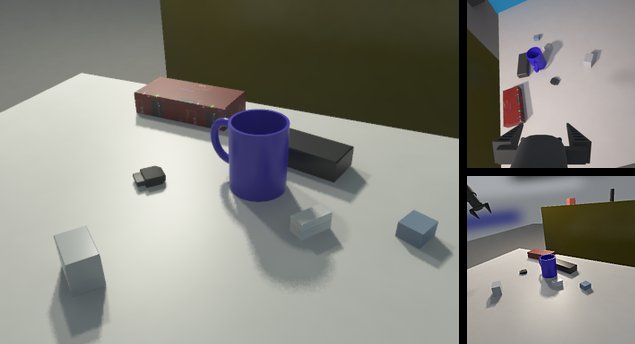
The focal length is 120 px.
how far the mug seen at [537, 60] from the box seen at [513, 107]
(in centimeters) Around 21.2 cm, point to point.
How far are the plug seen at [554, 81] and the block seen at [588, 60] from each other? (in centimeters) It comes to 15.7 cm.
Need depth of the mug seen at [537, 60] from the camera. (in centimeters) Roughly 50.1 cm.
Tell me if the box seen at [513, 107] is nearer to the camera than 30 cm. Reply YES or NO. NO
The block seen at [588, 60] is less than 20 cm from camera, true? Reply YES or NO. NO
